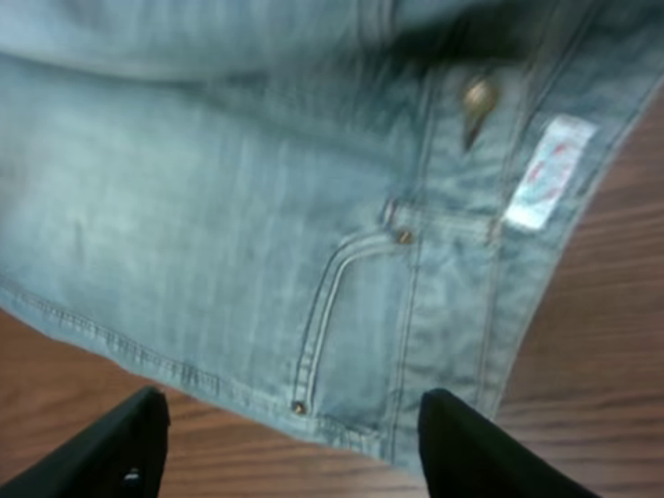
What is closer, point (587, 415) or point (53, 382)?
point (587, 415)

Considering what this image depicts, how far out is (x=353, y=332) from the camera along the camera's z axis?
0.25 meters

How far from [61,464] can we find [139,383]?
268mm

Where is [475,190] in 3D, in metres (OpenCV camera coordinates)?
(0.070, -0.029, 0.229)

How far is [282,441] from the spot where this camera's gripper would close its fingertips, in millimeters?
191

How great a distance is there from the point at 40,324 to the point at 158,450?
30.6 centimetres

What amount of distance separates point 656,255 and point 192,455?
28.0 cm

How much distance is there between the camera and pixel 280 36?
25.6 centimetres

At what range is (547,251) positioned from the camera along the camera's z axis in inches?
8.68

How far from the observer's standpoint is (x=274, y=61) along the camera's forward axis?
0.26 meters

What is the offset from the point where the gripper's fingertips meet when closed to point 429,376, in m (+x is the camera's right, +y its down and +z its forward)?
(0.058, 0.031, 0.140)

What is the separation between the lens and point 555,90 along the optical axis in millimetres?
217

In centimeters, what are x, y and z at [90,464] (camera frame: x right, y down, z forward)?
(-3.3, 3.0, 5.9)

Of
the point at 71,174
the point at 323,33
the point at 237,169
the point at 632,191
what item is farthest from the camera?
the point at 71,174

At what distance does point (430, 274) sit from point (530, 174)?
66 mm

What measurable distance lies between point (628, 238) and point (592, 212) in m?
0.02

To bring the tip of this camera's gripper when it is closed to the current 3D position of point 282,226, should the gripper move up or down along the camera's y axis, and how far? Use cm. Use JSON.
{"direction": "up", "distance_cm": 4.8}

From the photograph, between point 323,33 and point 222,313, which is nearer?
point 323,33

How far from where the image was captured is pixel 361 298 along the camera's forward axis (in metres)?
0.24

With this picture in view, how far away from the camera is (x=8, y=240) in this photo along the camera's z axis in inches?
13.22

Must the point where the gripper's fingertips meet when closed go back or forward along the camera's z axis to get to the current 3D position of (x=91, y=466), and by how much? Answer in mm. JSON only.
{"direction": "back", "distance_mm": 35}

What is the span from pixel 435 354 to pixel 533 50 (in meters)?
0.15

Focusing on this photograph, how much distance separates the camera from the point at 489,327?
0.22m

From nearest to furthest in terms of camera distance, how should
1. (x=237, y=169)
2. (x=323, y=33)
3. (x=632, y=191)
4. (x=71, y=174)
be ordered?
(x=632, y=191)
(x=323, y=33)
(x=237, y=169)
(x=71, y=174)

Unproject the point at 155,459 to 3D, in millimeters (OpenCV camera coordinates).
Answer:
(-35, 42, 86)

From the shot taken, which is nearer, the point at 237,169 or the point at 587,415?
the point at 587,415

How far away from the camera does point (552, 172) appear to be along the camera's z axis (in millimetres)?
219
